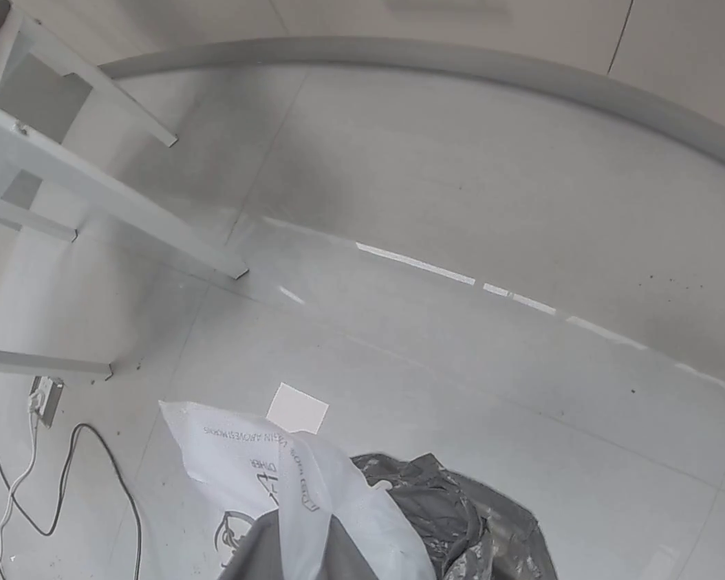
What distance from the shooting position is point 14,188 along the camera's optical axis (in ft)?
2.31

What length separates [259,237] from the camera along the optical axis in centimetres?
54.6

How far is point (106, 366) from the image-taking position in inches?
20.97

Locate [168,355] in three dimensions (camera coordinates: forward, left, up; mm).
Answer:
(523, 317, -105)

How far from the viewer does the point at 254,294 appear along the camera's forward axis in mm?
520

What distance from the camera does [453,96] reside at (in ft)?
1.78

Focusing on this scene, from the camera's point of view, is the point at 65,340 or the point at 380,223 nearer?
the point at 380,223

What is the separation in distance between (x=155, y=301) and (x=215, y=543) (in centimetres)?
42.0

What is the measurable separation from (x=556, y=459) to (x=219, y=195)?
0.64 m

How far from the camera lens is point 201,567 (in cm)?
41.1

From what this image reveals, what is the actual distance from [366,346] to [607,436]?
323 mm

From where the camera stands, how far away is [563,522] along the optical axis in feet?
1.18

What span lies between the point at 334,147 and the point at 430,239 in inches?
8.71

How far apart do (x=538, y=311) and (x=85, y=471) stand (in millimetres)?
812

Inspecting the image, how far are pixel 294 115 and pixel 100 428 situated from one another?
26.78 inches

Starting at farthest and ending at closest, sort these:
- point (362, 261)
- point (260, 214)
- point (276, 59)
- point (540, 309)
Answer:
1. point (276, 59)
2. point (260, 214)
3. point (362, 261)
4. point (540, 309)

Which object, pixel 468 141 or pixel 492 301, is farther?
pixel 468 141

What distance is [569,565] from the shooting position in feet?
1.12

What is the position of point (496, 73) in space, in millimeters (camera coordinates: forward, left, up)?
(524, -222, 341)

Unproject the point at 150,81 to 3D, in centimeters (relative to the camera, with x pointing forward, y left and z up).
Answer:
(74.9, 51.4, 55.6)

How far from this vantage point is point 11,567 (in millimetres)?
461

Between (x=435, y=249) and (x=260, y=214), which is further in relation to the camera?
(x=260, y=214)

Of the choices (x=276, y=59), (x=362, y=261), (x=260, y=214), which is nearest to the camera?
(x=362, y=261)
